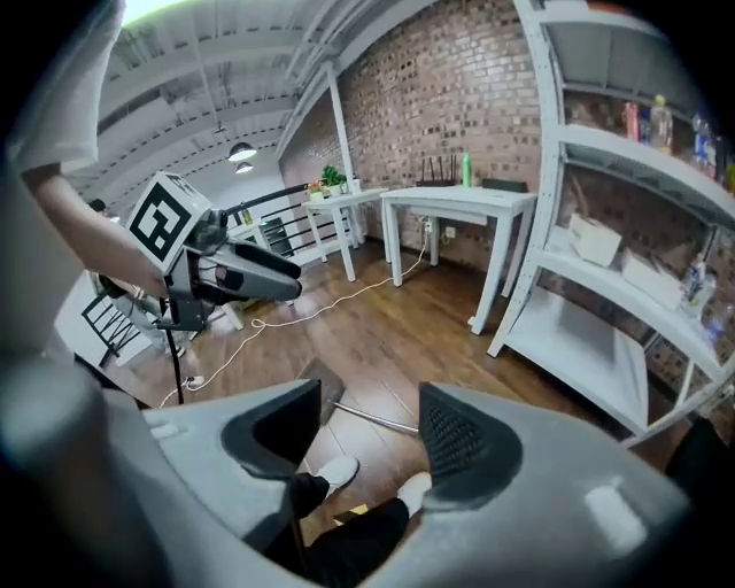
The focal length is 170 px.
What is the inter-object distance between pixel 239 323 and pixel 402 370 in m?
1.384

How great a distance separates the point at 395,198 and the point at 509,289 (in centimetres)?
106.3

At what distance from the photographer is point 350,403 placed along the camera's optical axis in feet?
2.512

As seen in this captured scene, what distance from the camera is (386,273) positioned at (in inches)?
66.29

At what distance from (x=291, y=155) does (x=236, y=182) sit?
2.220 meters

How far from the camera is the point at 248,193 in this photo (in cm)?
459.8

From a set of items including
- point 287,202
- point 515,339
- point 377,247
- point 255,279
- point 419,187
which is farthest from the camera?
point 287,202

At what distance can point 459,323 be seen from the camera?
3.466ft

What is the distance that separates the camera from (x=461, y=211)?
0.746 m

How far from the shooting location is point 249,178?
4385 mm

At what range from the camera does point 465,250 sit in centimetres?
136.2

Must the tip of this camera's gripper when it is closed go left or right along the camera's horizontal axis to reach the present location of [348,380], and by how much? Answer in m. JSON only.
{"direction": "left", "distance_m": 0.116}

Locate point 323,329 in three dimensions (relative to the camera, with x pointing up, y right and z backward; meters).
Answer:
(-0.233, -0.346, -1.206)

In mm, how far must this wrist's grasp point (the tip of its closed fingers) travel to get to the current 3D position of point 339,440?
794

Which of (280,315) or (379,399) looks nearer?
(379,399)

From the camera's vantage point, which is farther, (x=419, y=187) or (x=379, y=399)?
(x=419, y=187)

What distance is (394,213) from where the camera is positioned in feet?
3.652

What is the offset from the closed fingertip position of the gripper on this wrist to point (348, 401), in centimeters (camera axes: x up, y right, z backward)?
(-46.4, -10.6, -66.8)

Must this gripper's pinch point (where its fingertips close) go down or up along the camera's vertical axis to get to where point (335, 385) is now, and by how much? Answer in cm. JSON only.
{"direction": "down", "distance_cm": 38.1}

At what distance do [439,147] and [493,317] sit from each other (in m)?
1.355

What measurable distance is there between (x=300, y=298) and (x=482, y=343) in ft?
4.972

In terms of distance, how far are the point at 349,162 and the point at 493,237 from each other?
1.874 metres

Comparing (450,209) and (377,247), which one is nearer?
(450,209)

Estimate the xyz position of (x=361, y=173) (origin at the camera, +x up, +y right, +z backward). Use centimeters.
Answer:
(159.3, -13.4, -196.7)

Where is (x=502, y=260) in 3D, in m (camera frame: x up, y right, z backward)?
(0.161, 0.577, -0.649)

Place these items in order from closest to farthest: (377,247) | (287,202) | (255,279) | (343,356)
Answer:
1. (255,279)
2. (343,356)
3. (377,247)
4. (287,202)

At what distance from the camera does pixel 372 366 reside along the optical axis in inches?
36.06
